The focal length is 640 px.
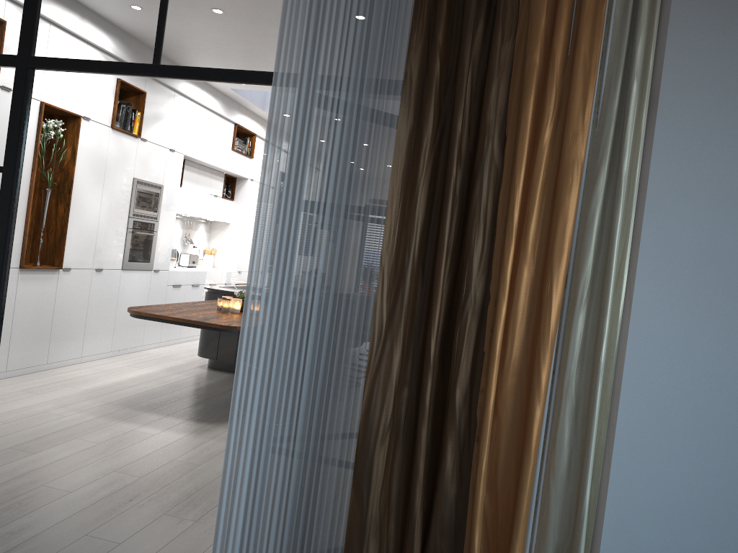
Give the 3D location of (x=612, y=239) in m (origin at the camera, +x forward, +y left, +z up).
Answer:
(2.07, -0.79, 0.07)

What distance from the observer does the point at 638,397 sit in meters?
2.16

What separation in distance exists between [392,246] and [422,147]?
355 millimetres

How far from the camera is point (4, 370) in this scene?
544cm

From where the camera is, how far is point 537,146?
2.16m

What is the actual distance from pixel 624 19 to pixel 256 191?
8.44 meters

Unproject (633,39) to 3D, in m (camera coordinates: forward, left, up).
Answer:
(2.14, -0.89, 0.74)

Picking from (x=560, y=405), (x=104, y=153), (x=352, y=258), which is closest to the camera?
(x=560, y=405)

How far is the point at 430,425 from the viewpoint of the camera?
222 cm

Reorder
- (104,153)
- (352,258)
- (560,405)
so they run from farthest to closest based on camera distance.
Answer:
(104,153) → (352,258) → (560,405)

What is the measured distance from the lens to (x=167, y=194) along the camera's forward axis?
7.59 meters

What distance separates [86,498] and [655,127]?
10.4 feet

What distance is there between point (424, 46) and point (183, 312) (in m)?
3.57

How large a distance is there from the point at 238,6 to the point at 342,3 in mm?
617

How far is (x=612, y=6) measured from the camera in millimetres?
2153

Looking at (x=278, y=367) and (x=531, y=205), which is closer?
(x=531, y=205)

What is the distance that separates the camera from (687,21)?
2.15m

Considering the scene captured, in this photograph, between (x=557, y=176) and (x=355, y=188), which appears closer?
(x=557, y=176)

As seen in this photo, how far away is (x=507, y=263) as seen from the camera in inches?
83.4

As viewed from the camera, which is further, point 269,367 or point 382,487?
point 269,367

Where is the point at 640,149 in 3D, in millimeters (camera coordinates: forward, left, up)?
(2118, -899, 366)

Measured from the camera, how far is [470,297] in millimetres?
2168

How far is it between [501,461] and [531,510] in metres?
0.20
